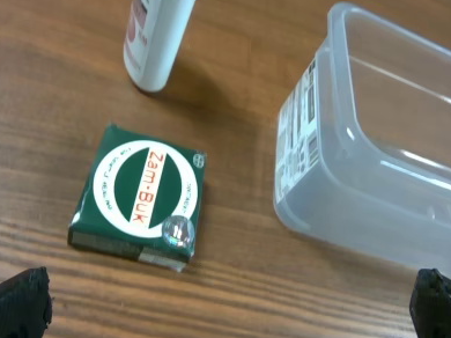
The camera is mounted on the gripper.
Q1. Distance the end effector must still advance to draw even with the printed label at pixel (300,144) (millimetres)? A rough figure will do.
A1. 144 mm.

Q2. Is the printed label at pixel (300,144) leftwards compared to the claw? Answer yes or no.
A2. No.

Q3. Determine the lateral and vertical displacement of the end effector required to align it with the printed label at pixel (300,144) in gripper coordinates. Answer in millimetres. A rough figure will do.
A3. Right: 42 mm / down: 26 mm.

